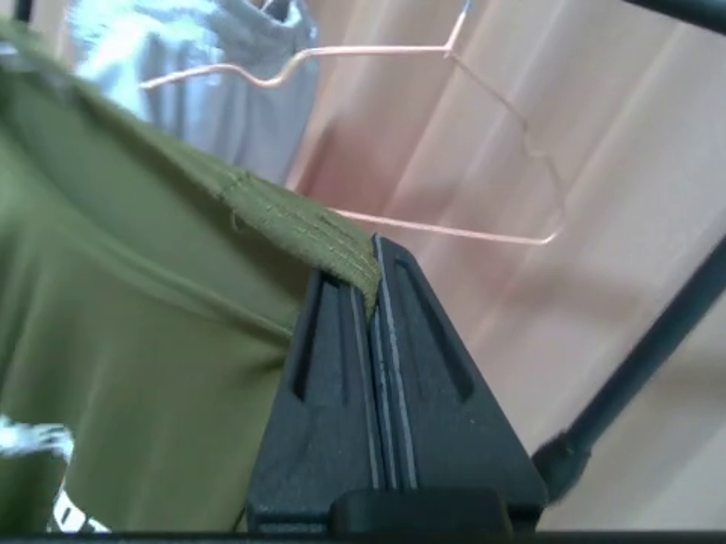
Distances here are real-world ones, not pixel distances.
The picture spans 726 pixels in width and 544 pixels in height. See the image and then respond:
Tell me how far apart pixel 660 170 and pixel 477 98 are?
0.186 meters

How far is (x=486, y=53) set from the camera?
0.509 m

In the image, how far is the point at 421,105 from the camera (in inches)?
21.37

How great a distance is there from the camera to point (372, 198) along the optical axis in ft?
1.940

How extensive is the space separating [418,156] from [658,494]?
460mm

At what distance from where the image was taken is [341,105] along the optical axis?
0.570 meters

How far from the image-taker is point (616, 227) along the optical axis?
0.511m

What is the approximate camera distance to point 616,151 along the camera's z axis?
1.622 ft

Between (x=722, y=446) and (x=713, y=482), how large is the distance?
0.144ft

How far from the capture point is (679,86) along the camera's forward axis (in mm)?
465

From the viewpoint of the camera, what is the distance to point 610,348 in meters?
0.539

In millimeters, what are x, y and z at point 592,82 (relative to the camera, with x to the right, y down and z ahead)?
(218, -180, 484)

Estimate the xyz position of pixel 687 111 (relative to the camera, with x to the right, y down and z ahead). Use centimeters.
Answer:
(29.5, -14.7, 46.8)

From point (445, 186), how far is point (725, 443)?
392 millimetres

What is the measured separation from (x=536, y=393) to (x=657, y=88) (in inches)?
13.11

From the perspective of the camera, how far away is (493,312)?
1.872ft

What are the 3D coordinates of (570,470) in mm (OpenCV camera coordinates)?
(145, 139, 353)

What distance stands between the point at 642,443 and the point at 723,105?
0.352m
